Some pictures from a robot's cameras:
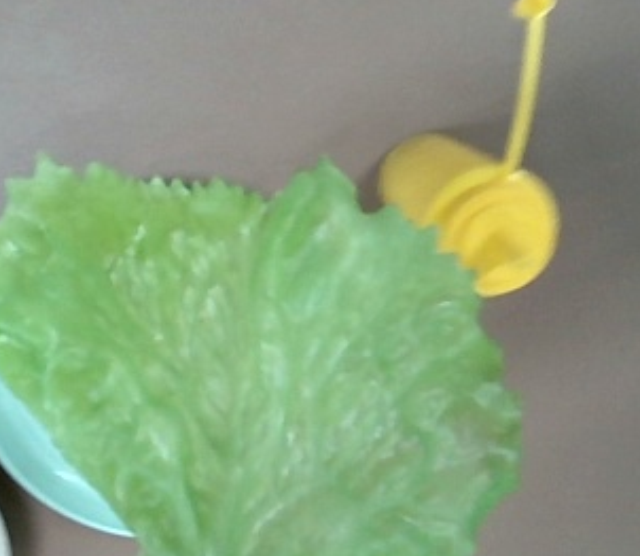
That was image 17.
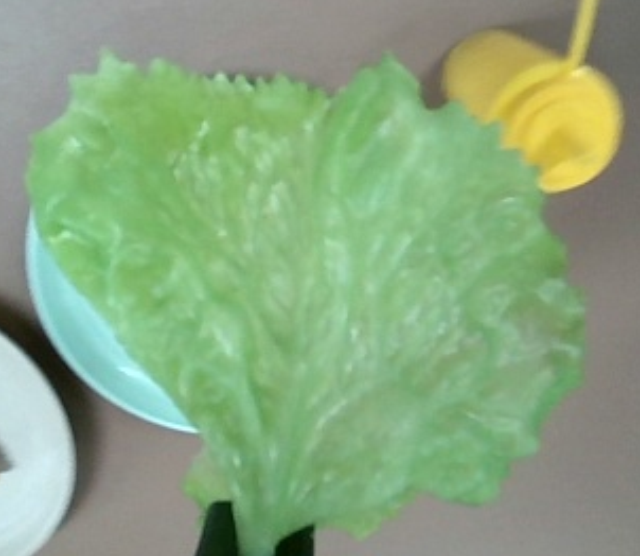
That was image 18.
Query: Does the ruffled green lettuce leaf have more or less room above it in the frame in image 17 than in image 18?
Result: More.
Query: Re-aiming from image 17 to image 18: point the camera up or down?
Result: Down.
